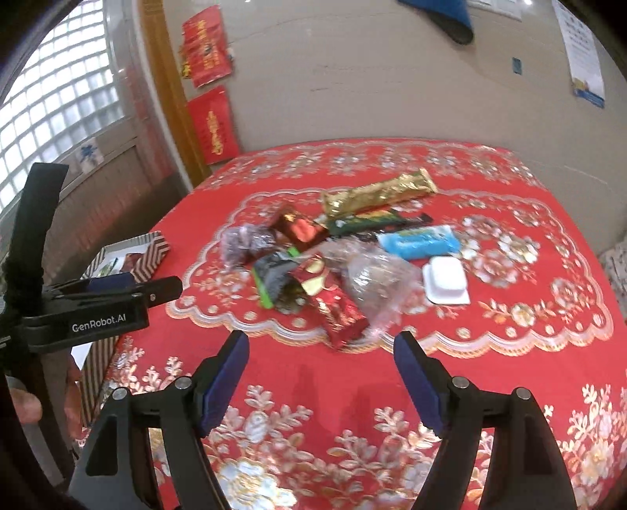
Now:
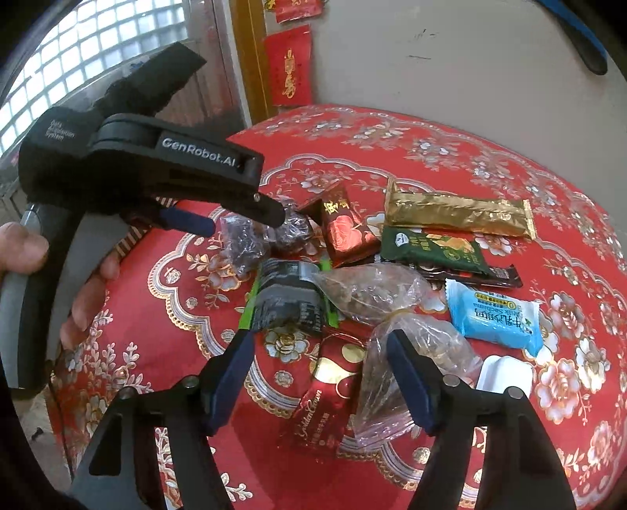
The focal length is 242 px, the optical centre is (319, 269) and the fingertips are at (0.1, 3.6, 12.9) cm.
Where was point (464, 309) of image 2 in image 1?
[394, 245]
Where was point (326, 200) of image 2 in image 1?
[286, 213]
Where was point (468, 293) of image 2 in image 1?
[393, 235]
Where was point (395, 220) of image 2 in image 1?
[333, 215]
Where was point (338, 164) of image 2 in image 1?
[281, 194]
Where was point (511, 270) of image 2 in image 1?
[423, 216]
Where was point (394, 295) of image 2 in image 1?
[346, 248]
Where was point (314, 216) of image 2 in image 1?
[279, 228]
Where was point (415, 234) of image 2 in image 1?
[349, 218]
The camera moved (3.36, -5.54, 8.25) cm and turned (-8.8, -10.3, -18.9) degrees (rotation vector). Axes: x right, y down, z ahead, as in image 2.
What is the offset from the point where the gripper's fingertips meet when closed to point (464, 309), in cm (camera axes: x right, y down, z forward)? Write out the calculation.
Same point in image 1: (394, 245)
Lens distortion: too large to triangulate
Estimated depth ≈ 13.8 cm
Right of the camera ≈ 9.6 cm
Down from the camera ≈ 2.7 cm
From the fingertips = (right, down, depth) - fingertips = (9.6, 2.7, 13.8) - (0.1, 3.6, 12.9) = (9.5, -0.9, 0.9) cm
Would closing now pinch that exact spot? no
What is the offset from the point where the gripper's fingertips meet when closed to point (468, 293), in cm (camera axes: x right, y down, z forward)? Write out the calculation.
Same point in image 1: (393, 235)
Lens distortion: too large to triangulate
Estimated depth ≈ 14.6 cm
Right of the camera ≈ 10.5 cm
Down from the camera ≈ 1.7 cm
From the fingertips = (right, down, depth) - fingertips = (10.5, 1.7, 14.6) - (0.1, 3.6, 12.9) = (10.4, -1.9, 1.7) cm
Would closing now pinch that exact spot? no
